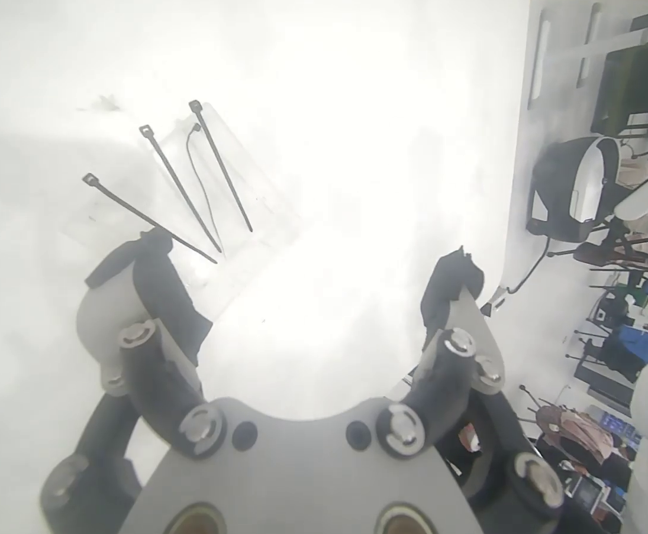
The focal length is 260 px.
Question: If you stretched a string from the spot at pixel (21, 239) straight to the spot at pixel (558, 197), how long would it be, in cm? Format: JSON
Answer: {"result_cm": 256.7}

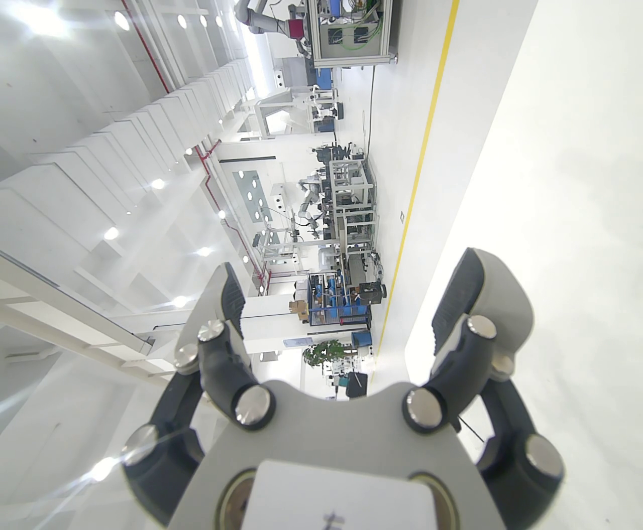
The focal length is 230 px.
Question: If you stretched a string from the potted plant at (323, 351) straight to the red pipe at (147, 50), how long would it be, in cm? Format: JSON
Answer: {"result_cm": 724.3}

